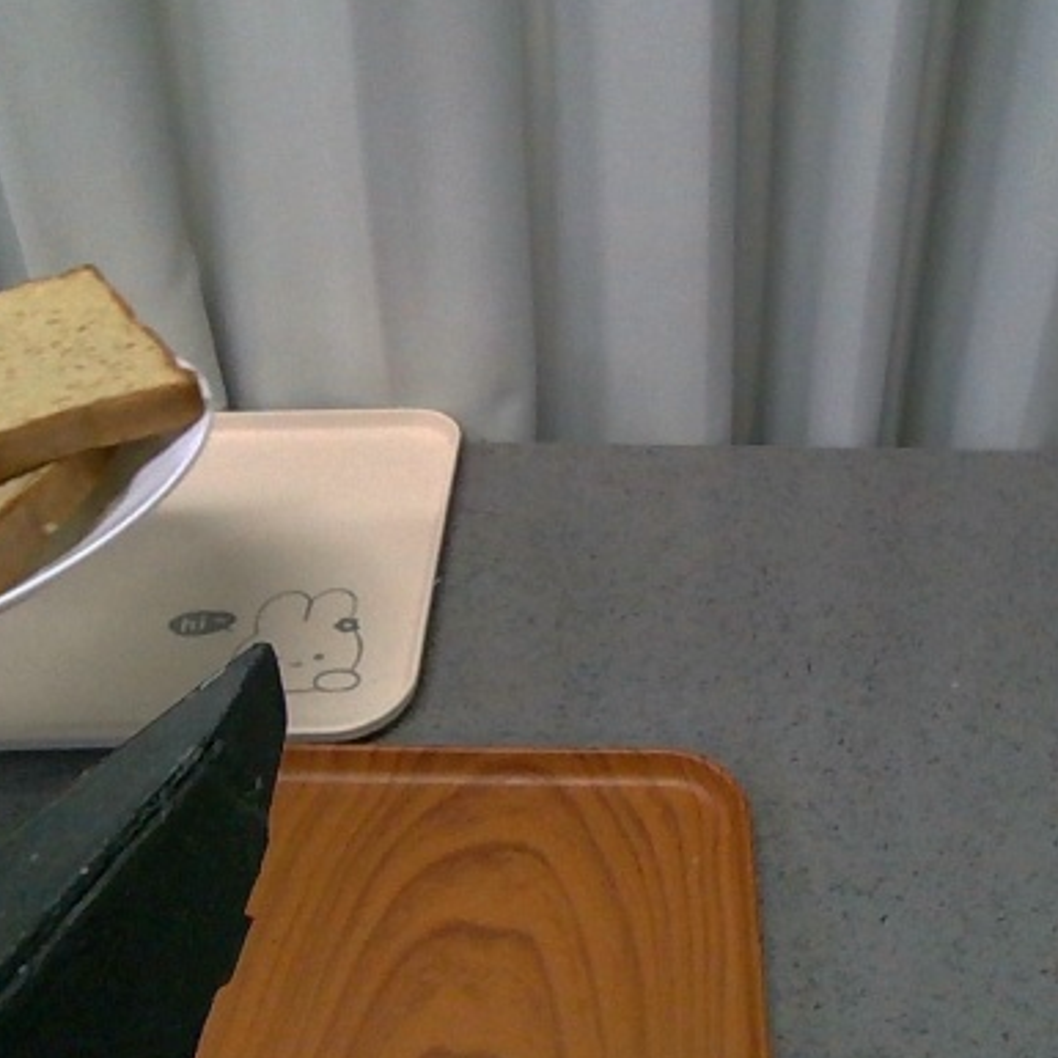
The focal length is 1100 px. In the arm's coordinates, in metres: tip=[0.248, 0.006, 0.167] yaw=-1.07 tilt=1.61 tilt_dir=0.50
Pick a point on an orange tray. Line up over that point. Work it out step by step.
Orange tray: at (465, 908)
Going straight down, the gripper lands: below the picture
Offset right in the picture: about -0.073 m
Offset up in the picture: about 0.192 m
Picture right, in the arm's axes = (cos(yaw), sin(yaw)) = (cos(-1.07), sin(-1.07)) = (0.480, -0.877)
Picture up, in the arm's axes = (-sin(yaw), cos(yaw)) = (0.877, 0.480)
Move = offset right * picture right + offset up * picture up = -0.073 * (0.480, -0.877) + 0.192 * (0.877, 0.480) = (0.133, 0.156) m
Goal = tip + move = (0.248, 0.006) + (0.133, 0.156) = (0.381, 0.162) m
Distance to move = sqrt(0.133^2 + 0.156^2) = 0.205 m
Lined up already (within 0.02 m)? 0.205 >= 0.02, so no
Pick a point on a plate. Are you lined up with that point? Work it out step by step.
Plate: at (147, 468)
Going straight down, the gripper lands: below the picture
Offset right in the picture: about -0.180 m
Offset up in the picture: about 0.256 m
Picture right, in the arm's axes = (cos(yaw), sin(yaw)) = (cos(-1.07), sin(-1.07)) = (0.480, -0.877)
Picture up, in the arm's axes = (-sin(yaw), cos(yaw)) = (0.877, 0.480)
Move = offset right * picture right + offset up * picture up = -0.180 * (0.480, -0.877) + 0.256 * (0.877, 0.480) = (0.138, 0.281) m
Goal = tip + move = (0.248, 0.006) + (0.138, 0.281) = (0.386, 0.287) m
Distance to move = sqrt(0.138^2 + 0.281^2) = 0.313 m
Lined up (within 0.02 m)? 0.313 >= 0.02, so no
